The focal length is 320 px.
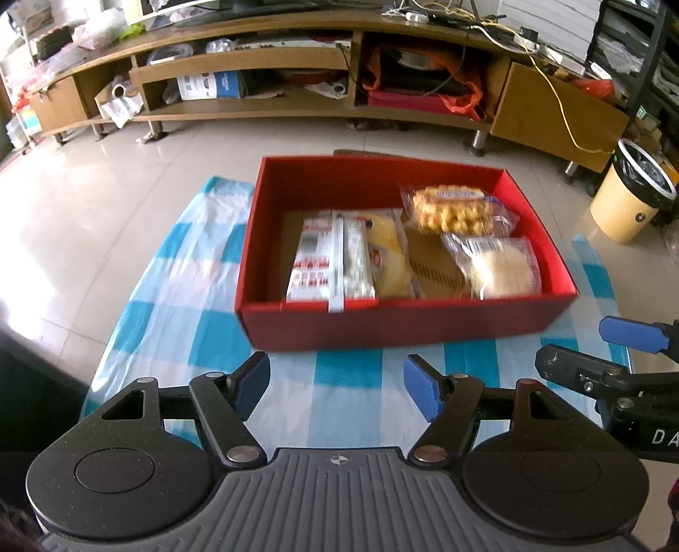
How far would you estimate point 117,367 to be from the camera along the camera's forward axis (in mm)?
238

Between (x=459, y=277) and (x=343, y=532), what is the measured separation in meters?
0.303

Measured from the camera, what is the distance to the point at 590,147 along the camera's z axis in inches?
25.52

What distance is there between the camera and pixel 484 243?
26.0cm

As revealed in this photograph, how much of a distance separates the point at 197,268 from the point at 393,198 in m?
0.227

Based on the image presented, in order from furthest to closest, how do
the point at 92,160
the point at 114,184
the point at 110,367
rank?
the point at 92,160, the point at 114,184, the point at 110,367

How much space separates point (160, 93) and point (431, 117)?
2.948 feet

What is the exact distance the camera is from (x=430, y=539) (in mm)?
37

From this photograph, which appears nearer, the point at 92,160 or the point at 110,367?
the point at 110,367

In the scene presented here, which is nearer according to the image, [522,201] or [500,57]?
[522,201]

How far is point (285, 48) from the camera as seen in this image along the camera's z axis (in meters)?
0.617

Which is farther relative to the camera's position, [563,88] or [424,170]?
[563,88]

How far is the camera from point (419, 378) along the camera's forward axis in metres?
0.118

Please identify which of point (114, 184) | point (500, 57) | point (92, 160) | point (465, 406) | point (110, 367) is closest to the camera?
point (465, 406)

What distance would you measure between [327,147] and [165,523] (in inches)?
37.33

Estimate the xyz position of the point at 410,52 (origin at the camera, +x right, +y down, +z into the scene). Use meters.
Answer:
(0.196, -0.639, 0.677)

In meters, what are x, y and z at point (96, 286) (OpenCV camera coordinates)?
(-0.579, -0.002, 0.599)

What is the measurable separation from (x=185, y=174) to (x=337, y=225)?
742 mm

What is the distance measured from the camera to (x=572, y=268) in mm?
327

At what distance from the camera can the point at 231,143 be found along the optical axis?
0.888 metres

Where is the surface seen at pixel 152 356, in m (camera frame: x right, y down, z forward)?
(-0.168, 0.063, 0.247)

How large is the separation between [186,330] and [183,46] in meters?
0.903

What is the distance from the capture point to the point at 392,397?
0.242 meters
